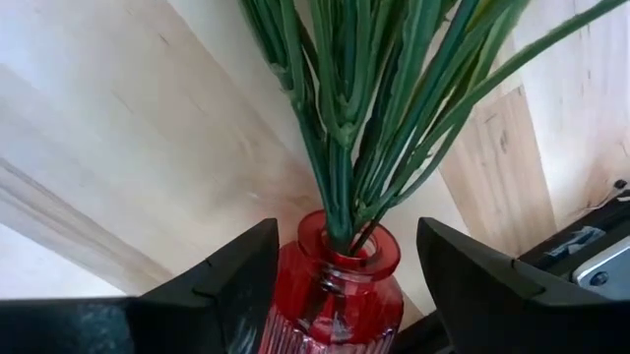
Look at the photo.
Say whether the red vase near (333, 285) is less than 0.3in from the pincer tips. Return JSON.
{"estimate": false}
